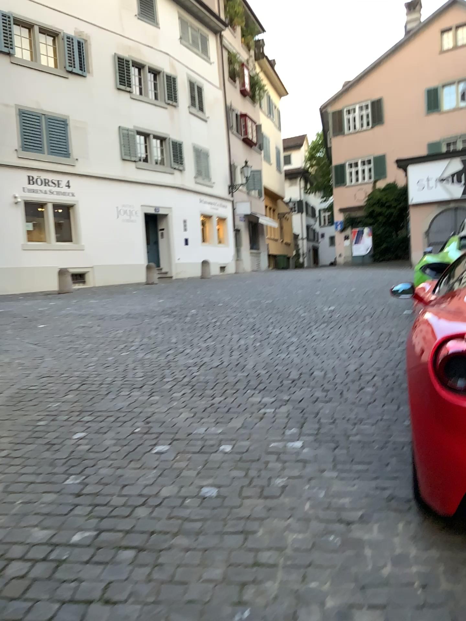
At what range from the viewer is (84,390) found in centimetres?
486

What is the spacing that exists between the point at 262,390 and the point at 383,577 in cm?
261

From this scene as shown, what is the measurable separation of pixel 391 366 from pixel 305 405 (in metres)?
1.30

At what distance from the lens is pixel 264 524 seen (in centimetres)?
240

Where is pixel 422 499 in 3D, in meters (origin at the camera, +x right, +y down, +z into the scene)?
(0.80, 0.83, 2.19)

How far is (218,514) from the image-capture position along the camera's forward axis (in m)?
2.52

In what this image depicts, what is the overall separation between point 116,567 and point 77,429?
1831 mm

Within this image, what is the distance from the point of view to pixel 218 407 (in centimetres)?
418

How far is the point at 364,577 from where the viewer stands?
6.51ft

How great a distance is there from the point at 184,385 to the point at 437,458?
316 cm

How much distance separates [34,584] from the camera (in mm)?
2076

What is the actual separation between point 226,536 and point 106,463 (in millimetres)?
1156

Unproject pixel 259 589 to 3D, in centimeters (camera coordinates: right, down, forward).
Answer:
(10, 108, 196)

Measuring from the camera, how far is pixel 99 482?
2939 millimetres

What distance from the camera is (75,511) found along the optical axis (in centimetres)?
262

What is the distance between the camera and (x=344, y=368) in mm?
4992

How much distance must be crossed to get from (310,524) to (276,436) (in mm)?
1100

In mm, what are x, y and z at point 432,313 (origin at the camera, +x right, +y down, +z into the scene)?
(858, 40, 2223)
